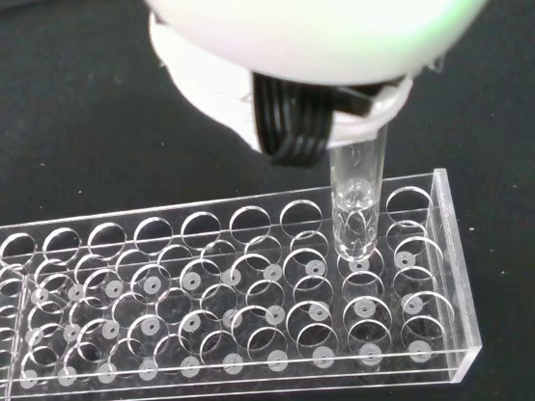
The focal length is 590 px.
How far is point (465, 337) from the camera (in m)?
0.23
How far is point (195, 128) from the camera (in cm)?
38.9
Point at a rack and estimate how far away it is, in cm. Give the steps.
Pixel: (206, 306)
Endpoints: (179, 204), (203, 395)
Size in the image = √((203 - 179)² + (395 - 204)²) = 193 px
Actual size ≈ 11.2 cm
Depth = focal length · actual size / size in the image = 590 · 11.2 / 193 = 34.2 cm
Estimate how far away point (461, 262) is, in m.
0.25
